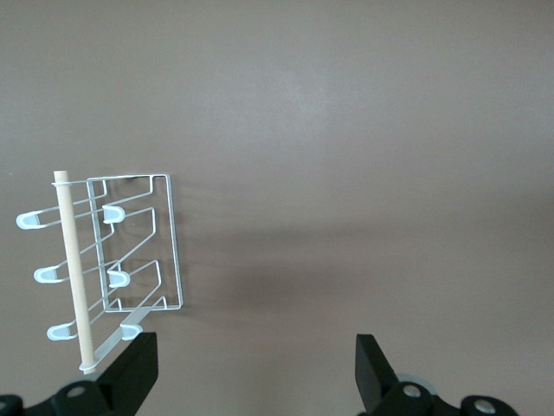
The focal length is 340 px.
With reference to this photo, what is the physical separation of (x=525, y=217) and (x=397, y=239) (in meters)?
0.208

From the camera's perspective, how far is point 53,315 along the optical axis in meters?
0.579

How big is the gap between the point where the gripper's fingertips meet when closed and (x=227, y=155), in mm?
402

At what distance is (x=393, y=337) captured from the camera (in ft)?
1.881

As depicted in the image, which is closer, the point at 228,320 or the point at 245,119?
the point at 245,119

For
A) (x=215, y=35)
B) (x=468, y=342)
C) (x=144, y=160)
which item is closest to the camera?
(x=215, y=35)

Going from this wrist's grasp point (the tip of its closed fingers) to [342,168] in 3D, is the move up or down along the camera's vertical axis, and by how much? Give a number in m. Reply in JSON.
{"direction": "up", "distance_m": 0.130}

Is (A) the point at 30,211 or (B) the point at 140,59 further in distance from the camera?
(A) the point at 30,211

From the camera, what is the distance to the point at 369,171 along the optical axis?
1.737 feet

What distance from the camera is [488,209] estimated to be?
1.756 ft

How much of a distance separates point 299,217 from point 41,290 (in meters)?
0.461

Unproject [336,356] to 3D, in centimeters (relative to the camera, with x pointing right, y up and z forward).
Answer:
(9.8, -25.2, 58.1)

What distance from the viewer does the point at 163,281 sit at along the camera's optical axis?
565 millimetres

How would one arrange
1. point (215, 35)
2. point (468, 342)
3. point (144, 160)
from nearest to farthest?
point (215, 35)
point (144, 160)
point (468, 342)

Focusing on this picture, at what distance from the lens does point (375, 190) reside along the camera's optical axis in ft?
1.752

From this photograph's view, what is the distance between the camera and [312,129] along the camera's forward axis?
521 mm

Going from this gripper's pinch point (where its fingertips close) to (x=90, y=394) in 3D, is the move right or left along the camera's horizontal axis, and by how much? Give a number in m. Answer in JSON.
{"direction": "left", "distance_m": 0.048}

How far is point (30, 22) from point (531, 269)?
880 mm

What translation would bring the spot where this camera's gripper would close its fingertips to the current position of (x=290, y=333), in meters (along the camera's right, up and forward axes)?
(0.029, -0.146, 0.411)

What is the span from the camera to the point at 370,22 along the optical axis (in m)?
0.494

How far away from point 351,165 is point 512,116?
0.847ft

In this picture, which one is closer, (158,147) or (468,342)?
(158,147)

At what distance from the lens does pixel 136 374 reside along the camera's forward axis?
12.8 cm

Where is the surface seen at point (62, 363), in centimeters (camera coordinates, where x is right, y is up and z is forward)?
(-38.7, -27.1, 59.3)

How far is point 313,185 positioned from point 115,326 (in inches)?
16.35

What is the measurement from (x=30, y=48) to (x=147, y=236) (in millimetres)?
335

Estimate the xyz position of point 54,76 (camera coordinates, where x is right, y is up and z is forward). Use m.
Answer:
(-0.348, 0.209, 0.515)
